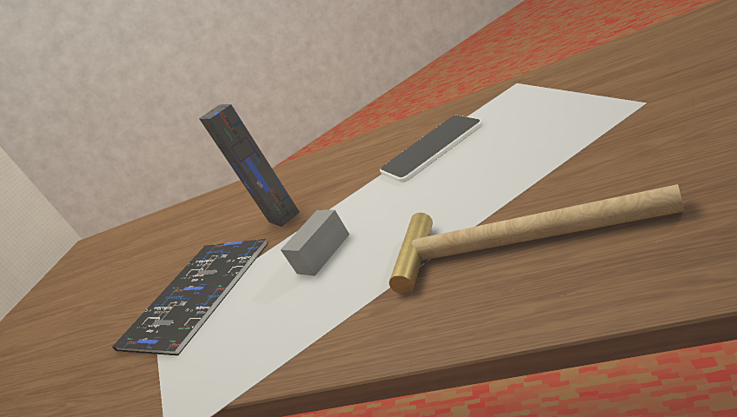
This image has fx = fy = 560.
Operator: depth from camera for the hammer located at (524, 229)
Robot: 555 millimetres
Operator: How far from the camera would you say the block located at (315, 242) is?
Robot: 708 millimetres
Operator: Find the depth of the point at (406, 266).
Robot: 589 millimetres
Operator: I need to know which is nearer the camera, the point at (186, 281) or the point at (572, 145).
Robot: the point at (572, 145)
Operator: Camera-to-phone located at (430, 148) range?
Robot: 835 millimetres
Operator: What depth does the camera see the book located at (190, 299) at?
Robot: 790 millimetres
Operator: Give the depth of the point at (469, 122) relative to the camera.
Robot: 845 millimetres
Operator: Need depth of the point at (710, 5) from the camera.
Robot: 817 millimetres
